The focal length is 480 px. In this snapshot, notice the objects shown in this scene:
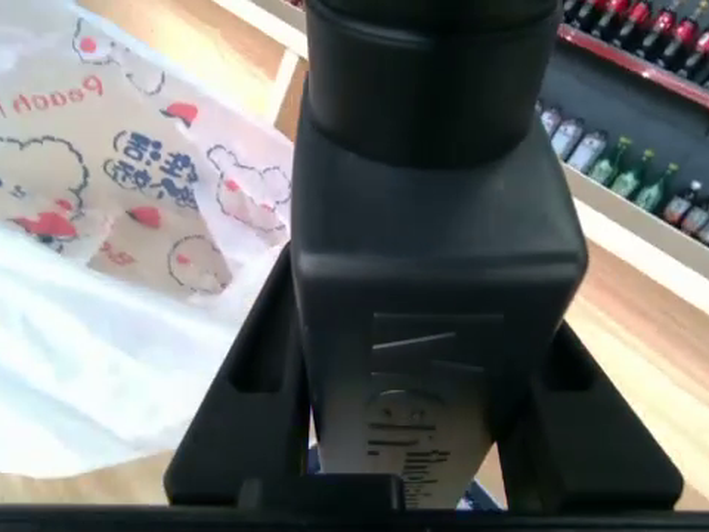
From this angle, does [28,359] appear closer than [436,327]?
No

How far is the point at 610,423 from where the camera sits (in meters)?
0.074

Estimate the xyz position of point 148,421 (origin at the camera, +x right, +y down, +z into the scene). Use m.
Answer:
(-0.094, 0.071, 0.223)

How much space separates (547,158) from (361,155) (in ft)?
0.085

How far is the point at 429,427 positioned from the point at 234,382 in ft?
0.113

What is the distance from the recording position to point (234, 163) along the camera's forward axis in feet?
1.420

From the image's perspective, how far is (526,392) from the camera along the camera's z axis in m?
0.081

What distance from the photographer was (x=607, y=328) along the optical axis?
0.443 m

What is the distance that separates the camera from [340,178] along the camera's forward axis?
6.4 cm

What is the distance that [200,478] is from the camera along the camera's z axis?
0.064 meters

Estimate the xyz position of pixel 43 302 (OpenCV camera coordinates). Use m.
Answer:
(-0.124, 0.014, 0.196)

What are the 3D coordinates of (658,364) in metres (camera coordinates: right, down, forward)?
(0.266, 0.086, 0.420)

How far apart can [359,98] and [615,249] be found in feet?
1.061

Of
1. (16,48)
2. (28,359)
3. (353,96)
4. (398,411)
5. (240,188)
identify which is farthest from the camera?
(240,188)

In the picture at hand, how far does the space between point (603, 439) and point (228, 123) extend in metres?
0.393

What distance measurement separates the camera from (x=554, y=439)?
71mm

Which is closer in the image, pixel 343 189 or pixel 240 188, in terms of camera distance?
pixel 343 189

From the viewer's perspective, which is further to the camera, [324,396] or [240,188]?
[240,188]

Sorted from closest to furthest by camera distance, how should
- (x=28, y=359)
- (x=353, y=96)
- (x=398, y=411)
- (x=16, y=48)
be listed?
(x=353, y=96) → (x=398, y=411) → (x=28, y=359) → (x=16, y=48)

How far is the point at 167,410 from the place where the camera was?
0.228m

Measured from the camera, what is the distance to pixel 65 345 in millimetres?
204

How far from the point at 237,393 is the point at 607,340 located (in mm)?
449

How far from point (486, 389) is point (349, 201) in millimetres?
37
